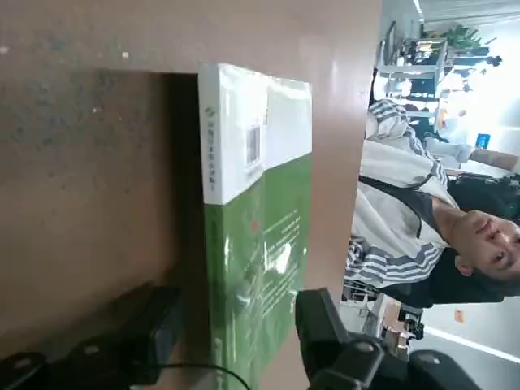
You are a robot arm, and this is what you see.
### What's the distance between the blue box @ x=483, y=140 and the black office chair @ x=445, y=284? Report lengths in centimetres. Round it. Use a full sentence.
The blue box @ x=483, y=140 and the black office chair @ x=445, y=284 are 505 cm apart.

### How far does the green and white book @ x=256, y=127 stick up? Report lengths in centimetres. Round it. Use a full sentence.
The green and white book @ x=256, y=127 stands 4 cm high.

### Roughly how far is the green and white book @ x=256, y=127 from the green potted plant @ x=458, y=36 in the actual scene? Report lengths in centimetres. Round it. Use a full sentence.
The straight-line distance between the green and white book @ x=256, y=127 and the green potted plant @ x=458, y=36 is 622 cm.

